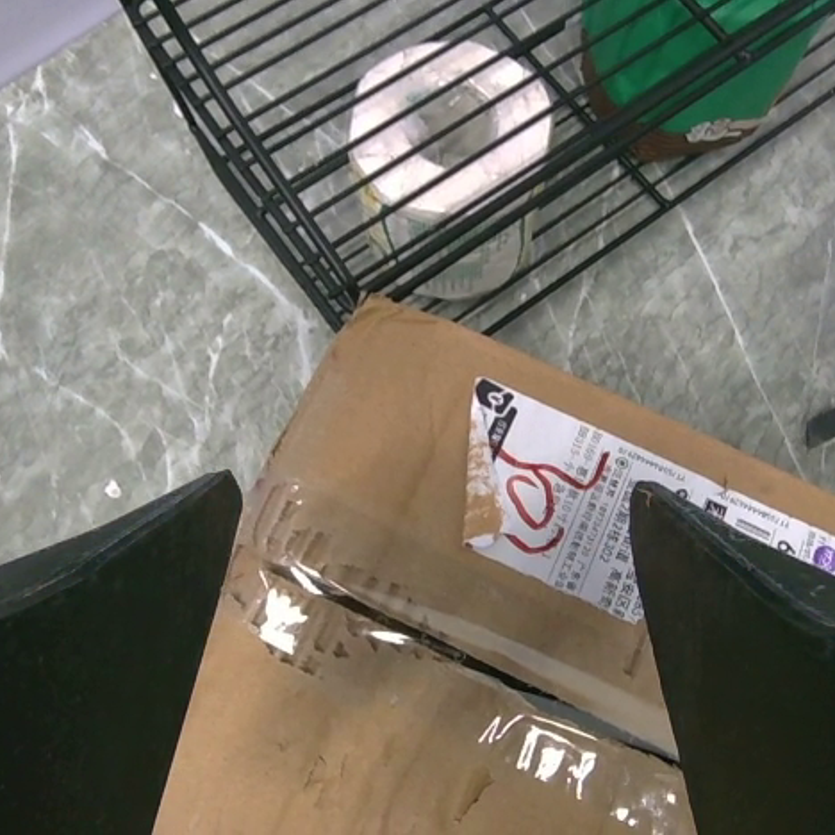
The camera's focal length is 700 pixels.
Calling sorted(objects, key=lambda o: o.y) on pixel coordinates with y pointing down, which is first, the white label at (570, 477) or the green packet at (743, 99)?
the green packet
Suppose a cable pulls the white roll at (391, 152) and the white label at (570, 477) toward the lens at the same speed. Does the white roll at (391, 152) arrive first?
no
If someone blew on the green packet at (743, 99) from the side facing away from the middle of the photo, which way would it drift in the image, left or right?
left
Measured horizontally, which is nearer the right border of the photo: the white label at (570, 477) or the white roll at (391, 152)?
the white label
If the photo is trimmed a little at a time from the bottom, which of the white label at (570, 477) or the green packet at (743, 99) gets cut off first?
the white label
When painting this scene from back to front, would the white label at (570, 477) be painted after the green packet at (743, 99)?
yes
